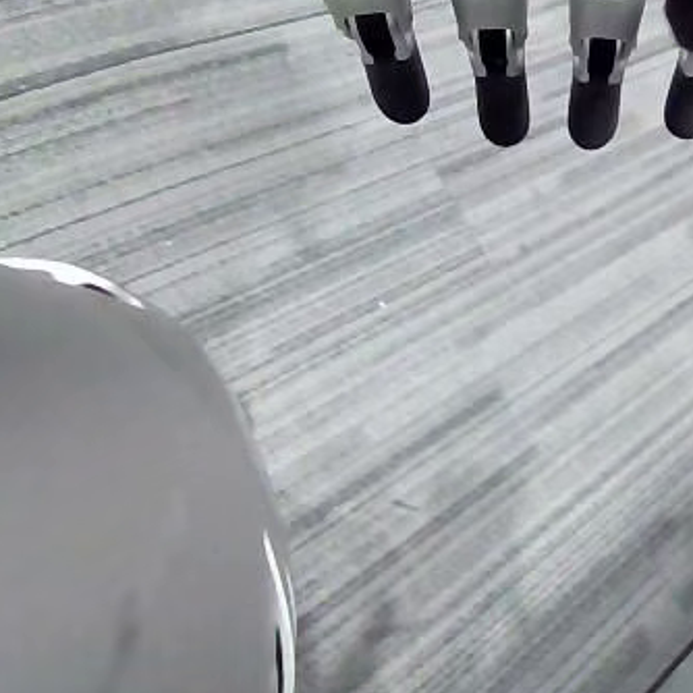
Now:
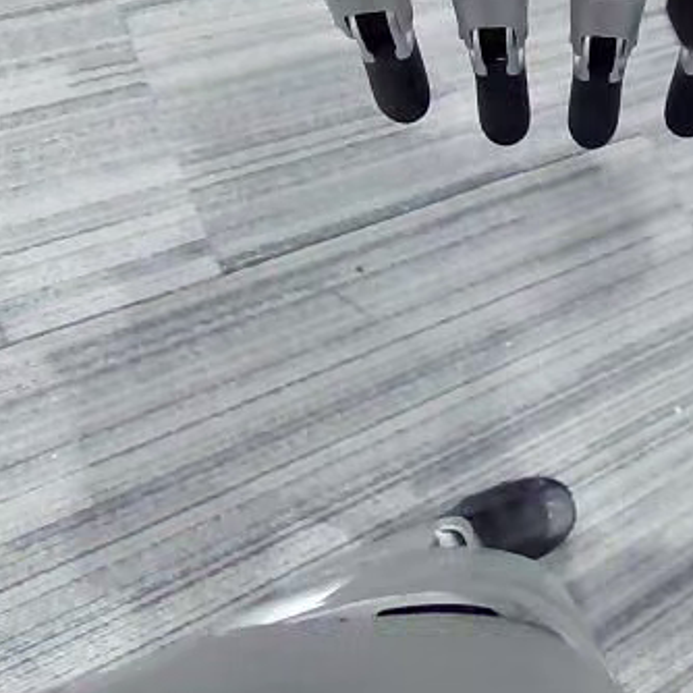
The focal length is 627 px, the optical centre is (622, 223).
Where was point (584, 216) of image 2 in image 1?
[269, 102]
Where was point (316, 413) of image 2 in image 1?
out of view
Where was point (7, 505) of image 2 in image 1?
out of view
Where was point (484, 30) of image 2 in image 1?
on the gripper
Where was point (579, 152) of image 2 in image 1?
[265, 30]
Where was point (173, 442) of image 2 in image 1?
out of view
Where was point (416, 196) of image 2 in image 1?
[38, 76]
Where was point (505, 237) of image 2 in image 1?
[163, 125]
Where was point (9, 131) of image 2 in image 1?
out of view
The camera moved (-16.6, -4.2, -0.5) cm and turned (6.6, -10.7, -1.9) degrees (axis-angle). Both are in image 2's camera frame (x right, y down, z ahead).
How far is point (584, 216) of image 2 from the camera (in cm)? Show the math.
Match in image 1: (269, 102)
Lens distortion: small
Without the rotation = (269, 102) rotated by (-6.6, 10.7, 1.9) degrees = (417, 174)
Disparity in x = 417 - 584 = -167 px
Pixels from centre = 417 - 622 = -205 px
Depth = (focal length * move right - pixels from centre * move ahead) / disparity = (627 * (-16.6) - (-205) * (-0.5)) / (-167) = (-10408.2 - 102.5) / (-167) = -10510.7 / (-167) = 62.9 cm
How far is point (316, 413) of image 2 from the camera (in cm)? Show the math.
Match in image 1: out of view, so can't triangulate
Depth by eye ~ 51.8 cm
